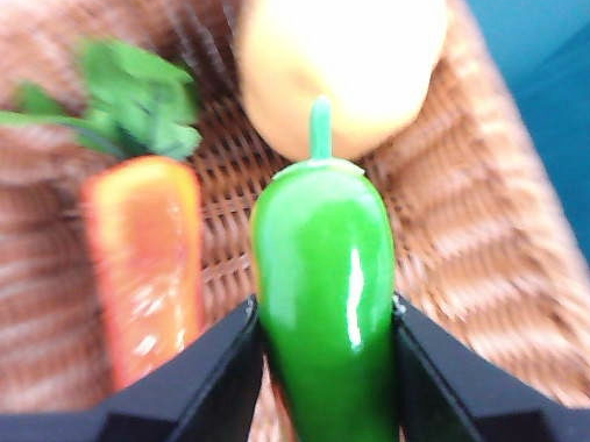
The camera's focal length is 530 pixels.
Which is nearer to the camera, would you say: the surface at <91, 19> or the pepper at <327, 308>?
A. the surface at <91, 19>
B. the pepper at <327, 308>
B.
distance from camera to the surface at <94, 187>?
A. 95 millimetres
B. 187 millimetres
B.
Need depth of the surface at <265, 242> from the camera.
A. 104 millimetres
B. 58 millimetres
A.
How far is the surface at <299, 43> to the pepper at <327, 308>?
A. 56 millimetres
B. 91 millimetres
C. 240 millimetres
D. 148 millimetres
B.
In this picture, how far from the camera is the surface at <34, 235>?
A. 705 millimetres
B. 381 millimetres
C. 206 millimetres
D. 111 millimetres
C.
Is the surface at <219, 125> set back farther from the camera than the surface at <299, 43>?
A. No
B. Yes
B.
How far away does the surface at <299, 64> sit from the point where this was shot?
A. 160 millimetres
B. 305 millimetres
A.
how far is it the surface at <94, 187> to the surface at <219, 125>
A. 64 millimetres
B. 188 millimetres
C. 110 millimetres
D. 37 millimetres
A.
